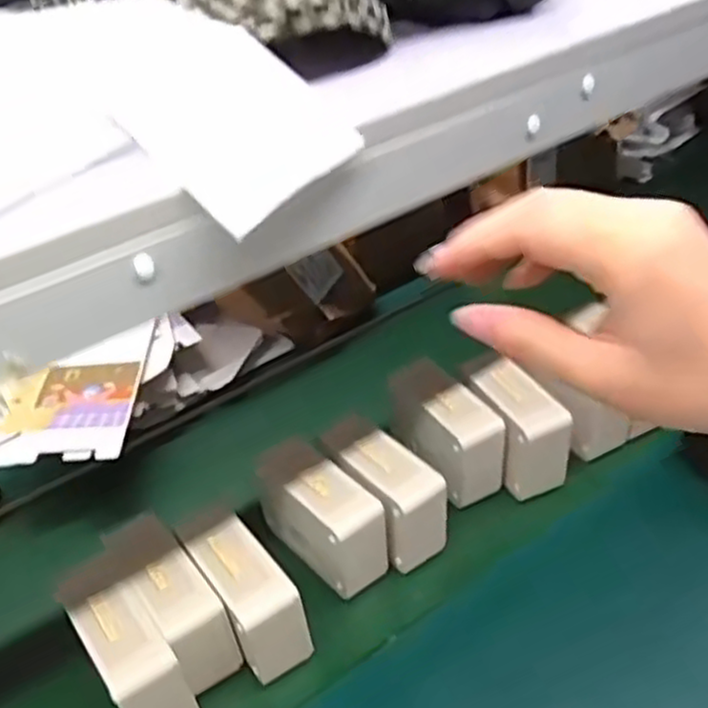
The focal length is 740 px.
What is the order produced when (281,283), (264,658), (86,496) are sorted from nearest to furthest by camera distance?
1. (264,658)
2. (86,496)
3. (281,283)

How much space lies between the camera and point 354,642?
2.194 ft

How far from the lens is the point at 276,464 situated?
0.678 m

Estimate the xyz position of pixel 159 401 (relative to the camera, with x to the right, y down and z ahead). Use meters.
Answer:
(-0.235, 0.060, 0.869)

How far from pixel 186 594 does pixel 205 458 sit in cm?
30.2

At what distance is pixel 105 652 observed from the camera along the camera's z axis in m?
0.538

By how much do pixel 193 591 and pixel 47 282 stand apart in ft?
1.139

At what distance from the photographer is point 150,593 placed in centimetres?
58.2

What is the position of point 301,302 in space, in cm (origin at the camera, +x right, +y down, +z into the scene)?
(-7.3, -6.0, 96.0)

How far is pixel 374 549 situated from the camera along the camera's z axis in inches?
26.12

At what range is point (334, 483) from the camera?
668 millimetres

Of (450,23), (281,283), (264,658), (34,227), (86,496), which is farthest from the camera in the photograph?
(281,283)

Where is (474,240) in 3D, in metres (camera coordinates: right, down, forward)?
(0.043, -0.040, 0.285)

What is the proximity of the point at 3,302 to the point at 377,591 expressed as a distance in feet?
1.602

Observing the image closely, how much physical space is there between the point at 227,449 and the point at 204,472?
3.9 centimetres

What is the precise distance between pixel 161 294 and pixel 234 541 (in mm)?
342

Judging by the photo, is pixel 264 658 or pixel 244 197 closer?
pixel 244 197

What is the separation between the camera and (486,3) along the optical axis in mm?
490

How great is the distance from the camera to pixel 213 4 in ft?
1.341

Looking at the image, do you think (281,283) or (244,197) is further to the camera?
(281,283)

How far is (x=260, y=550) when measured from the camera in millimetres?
617

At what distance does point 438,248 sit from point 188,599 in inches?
15.96

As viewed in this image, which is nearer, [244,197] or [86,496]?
[244,197]
